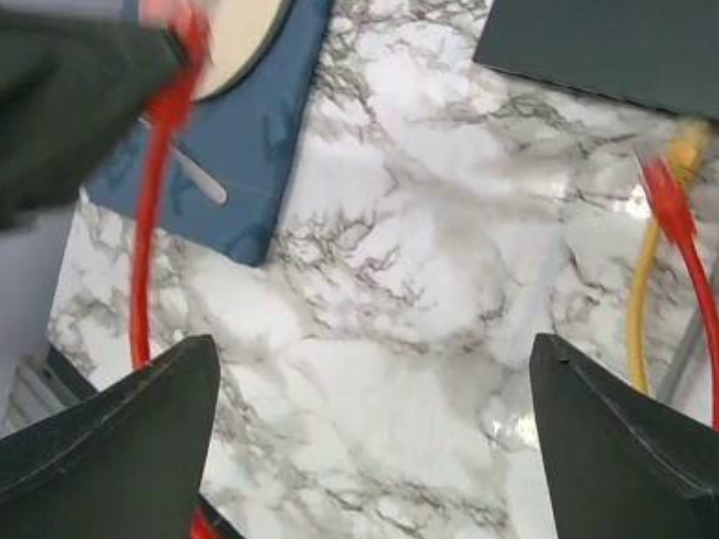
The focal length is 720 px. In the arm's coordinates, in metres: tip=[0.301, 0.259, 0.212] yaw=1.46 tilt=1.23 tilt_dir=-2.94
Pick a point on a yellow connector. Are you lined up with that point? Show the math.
Yellow connector: at (686, 146)
Going straight down, the gripper lands at: (699, 388)
Gap right in the picture ~ 0.013 m
Gap up in the picture ~ 0.092 m
Picture right, in the arm's axes = (cos(yaw), sin(yaw)) = (cos(1.46), sin(1.46)) = (0.111, 0.994)
Picture up, in the arm's axes = (-sin(yaw), cos(yaw)) = (-0.994, 0.111)
Move = gap right * picture right + gap up * picture up = 0.013 * (0.111, 0.994) + 0.092 * (-0.994, 0.111) = (-0.090, 0.023) m
New position = tip + move = (0.301, 0.259) + (-0.090, 0.023) = (0.211, 0.282) m
Length of the move = sqrt((-0.090)**2 + 0.023**2) = 0.093 m
Lined up (within 0.02 m)? 0.093 >= 0.02, so no
